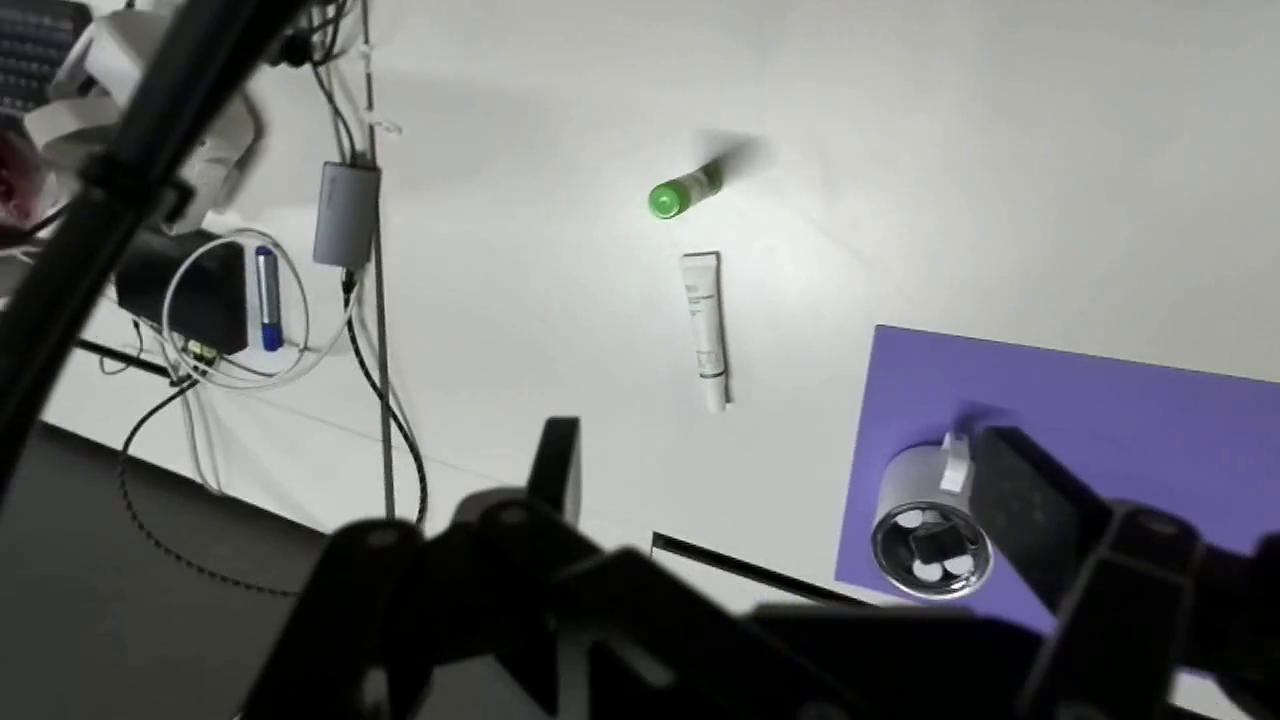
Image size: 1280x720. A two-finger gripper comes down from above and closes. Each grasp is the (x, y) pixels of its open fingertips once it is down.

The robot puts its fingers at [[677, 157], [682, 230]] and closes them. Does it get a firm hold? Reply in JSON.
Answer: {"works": true}

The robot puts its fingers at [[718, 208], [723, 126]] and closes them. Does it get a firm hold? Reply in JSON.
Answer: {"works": false, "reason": "misses"}

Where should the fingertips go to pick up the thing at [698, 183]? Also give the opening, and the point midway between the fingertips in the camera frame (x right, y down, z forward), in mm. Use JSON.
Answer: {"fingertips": [[668, 165], [692, 222]], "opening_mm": 45, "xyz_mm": [27, -127, 550]}

